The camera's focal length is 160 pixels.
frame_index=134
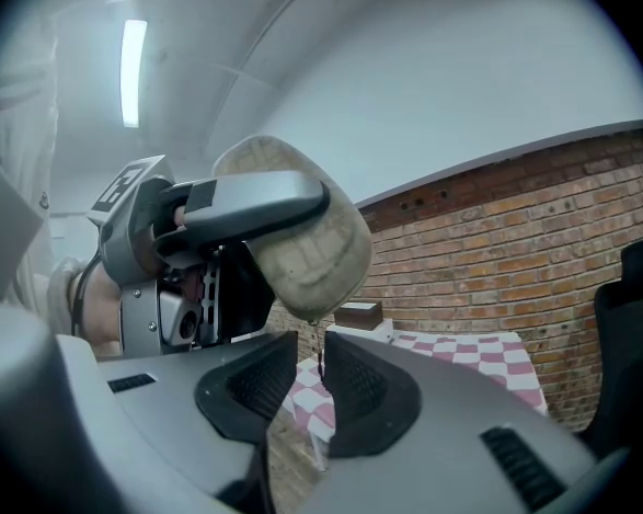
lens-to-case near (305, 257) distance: 10.6 cm
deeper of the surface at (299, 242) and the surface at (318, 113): the surface at (318, 113)
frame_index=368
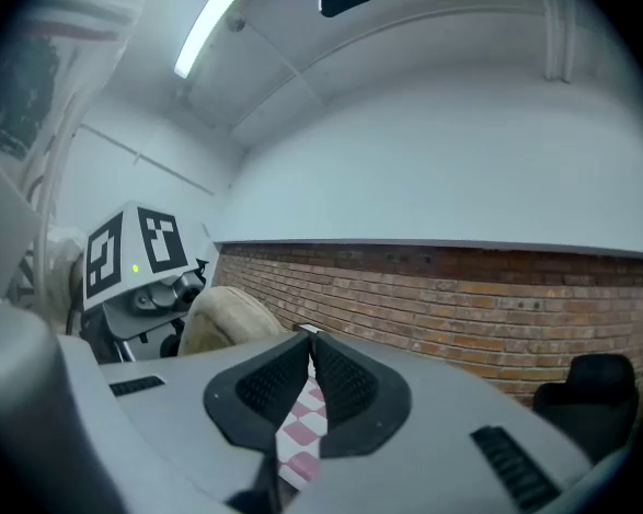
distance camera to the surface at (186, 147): 177.1 cm
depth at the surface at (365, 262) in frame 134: 11.0 cm
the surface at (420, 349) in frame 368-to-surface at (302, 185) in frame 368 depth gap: 66.0 cm
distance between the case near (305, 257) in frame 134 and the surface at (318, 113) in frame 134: 131.9 cm
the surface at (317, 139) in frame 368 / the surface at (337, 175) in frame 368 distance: 67.8 cm
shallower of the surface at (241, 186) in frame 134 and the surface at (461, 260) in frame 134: the surface at (241, 186) in frame 134
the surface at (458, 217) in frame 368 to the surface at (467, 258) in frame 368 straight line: 19.6 cm
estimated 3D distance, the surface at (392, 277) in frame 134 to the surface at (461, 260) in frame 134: 33.4 cm
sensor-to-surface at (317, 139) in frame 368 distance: 141.7 cm
